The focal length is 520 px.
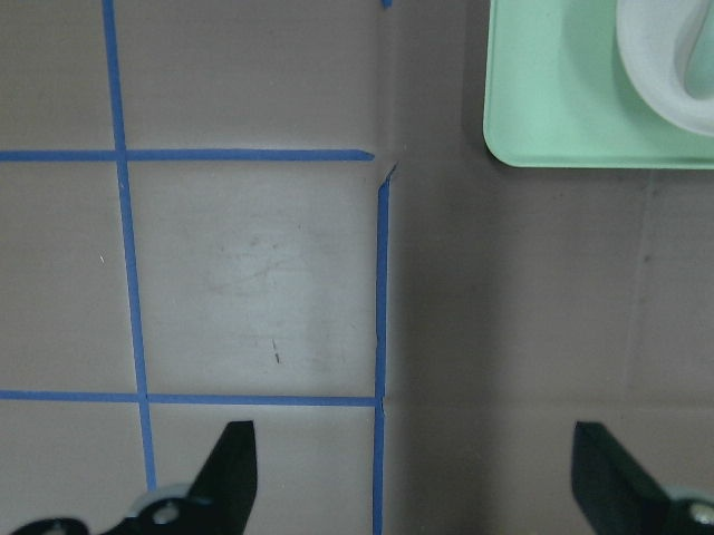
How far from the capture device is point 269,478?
0.55 meters

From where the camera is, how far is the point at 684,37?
1.450 ft

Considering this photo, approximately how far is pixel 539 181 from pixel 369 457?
1.063 ft

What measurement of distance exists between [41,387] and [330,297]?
317mm

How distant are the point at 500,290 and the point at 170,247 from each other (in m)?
0.32

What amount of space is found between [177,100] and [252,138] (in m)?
0.07

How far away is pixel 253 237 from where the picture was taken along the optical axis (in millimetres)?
494

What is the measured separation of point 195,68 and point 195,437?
0.36m

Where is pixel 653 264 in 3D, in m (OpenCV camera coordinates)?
(0.270, -0.002, 0.490)

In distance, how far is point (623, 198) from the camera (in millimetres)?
477

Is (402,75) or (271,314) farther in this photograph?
(271,314)

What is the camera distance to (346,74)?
0.46m

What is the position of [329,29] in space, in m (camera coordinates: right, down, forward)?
(-0.032, -0.207, 0.452)

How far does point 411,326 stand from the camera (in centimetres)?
50.9

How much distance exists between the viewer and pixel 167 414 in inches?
21.16

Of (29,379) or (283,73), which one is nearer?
(283,73)

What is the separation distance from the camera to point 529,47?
1.478 ft

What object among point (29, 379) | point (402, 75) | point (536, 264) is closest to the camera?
point (402, 75)

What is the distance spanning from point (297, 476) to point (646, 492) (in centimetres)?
49.5

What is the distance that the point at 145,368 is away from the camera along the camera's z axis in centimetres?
52.7

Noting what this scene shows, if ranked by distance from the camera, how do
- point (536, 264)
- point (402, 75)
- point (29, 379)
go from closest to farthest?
1. point (402, 75)
2. point (536, 264)
3. point (29, 379)

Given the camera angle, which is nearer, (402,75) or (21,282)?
(402,75)

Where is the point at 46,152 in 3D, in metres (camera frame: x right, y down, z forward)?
(-0.297, -0.107, 0.482)
